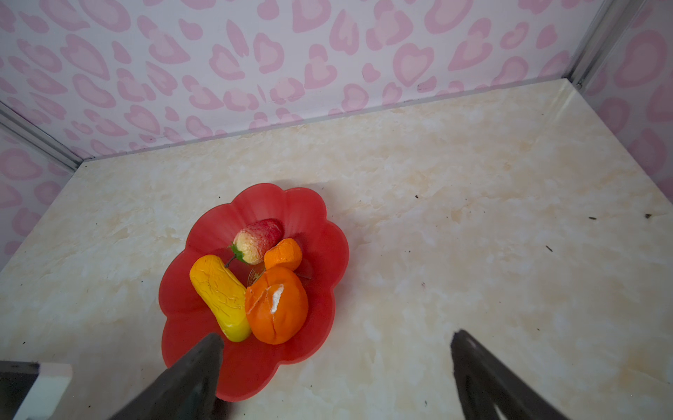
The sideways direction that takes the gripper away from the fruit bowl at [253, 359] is right.
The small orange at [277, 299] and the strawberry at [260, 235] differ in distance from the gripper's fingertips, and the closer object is the small orange.
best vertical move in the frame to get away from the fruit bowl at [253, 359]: up
